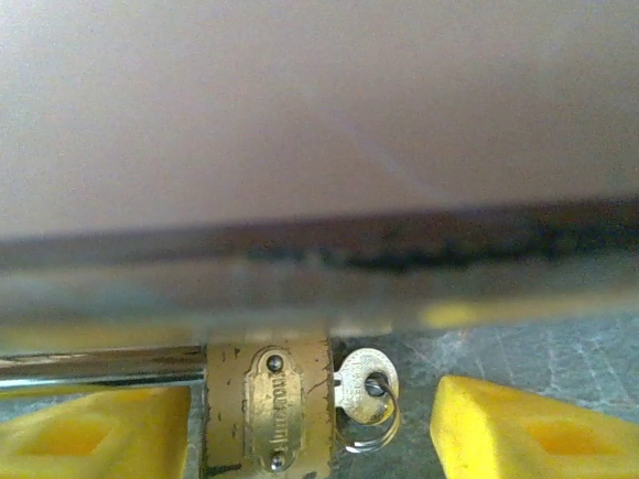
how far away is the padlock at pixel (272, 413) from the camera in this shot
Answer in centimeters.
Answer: About 8.0 centimeters
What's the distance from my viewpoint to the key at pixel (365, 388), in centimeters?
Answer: About 9.6 centimeters
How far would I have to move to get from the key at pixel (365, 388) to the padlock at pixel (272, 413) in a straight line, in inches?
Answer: About 1.0 inches
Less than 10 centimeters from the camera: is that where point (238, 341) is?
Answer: Yes
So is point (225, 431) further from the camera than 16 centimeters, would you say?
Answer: No
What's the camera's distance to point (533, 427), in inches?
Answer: About 2.8 inches
